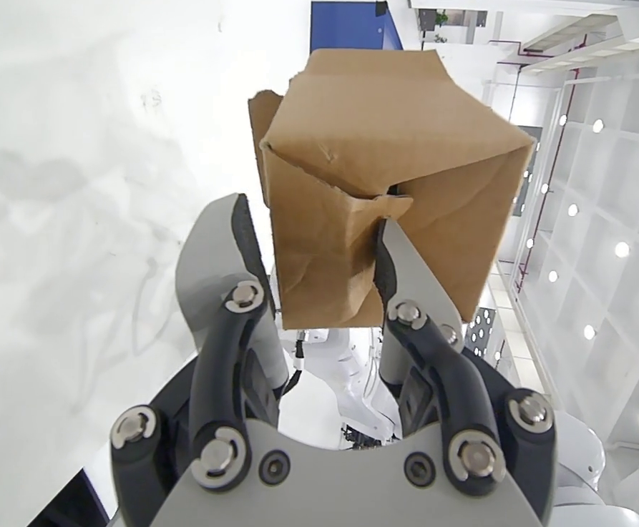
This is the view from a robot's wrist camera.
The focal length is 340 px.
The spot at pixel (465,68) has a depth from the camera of 236.1 in.
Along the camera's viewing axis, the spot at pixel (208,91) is 14.1 in out.
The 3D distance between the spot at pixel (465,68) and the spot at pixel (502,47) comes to 29.3 in.
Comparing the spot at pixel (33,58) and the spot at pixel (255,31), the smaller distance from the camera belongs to the spot at pixel (33,58).
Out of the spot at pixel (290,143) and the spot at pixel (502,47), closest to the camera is the spot at pixel (290,143).
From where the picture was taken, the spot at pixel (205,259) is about 4.1 in away.
